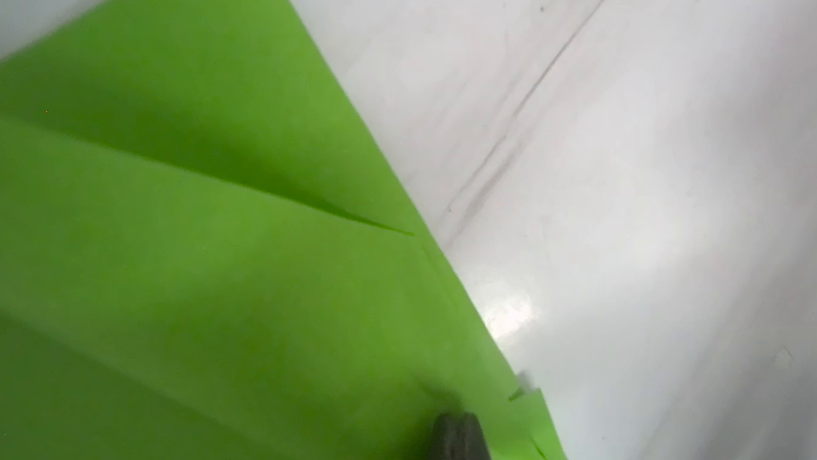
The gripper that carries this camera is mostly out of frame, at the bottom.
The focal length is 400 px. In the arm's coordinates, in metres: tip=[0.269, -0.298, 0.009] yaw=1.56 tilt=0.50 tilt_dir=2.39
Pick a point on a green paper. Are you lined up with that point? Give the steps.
Green paper: at (189, 336)
Going straight down, the gripper lands at: (450, 438)
Offset right in the picture ≈ -0.050 m
Offset up in the picture ≈ 0.032 m
Picture right, in the arm's axes = (cos(yaw), sin(yaw)) = (cos(1.56), sin(1.56)) = (0.011, 1.000)
Picture up, in the arm's axes = (-sin(yaw), cos(yaw)) = (-1.000, 0.011)
Move = offset right × picture right + offset up × picture up = -0.050 × (0.011, 1.000) + 0.032 × (-1.000, 0.011) = (-0.033, -0.050) m
Target = tip + move = (0.269, -0.298) + (-0.033, -0.050) = (0.236, -0.348) m
Distance to move = √((-0.033)² + (-0.050)²) = 0.060 m
Lined up (within 0.02 m)? 0.060 ≥ 0.02, so no
